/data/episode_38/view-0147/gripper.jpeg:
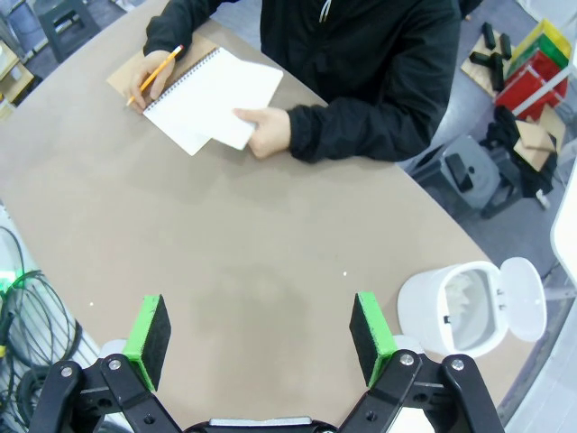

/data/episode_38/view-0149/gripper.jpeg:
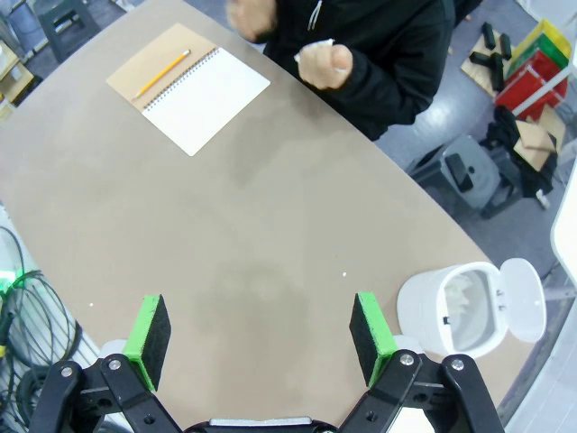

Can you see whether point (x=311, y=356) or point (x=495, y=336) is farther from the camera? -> For point (x=311, y=356) versus point (x=495, y=336), the deeper object is point (x=311, y=356).
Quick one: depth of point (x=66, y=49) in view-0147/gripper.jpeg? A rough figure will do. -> The distance between the lens and point (x=66, y=49) in view-0147/gripper.jpeg is 148 centimetres.
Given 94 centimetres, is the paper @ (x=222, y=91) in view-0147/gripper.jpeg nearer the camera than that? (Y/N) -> Y.
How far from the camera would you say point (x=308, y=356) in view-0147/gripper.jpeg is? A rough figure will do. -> The distance between the lens and point (x=308, y=356) in view-0147/gripper.jpeg is 49 centimetres.
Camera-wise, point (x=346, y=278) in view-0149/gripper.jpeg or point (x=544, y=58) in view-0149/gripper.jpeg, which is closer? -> Of point (x=346, y=278) in view-0149/gripper.jpeg and point (x=544, y=58) in view-0149/gripper.jpeg, the shallower in depth is point (x=346, y=278) in view-0149/gripper.jpeg.
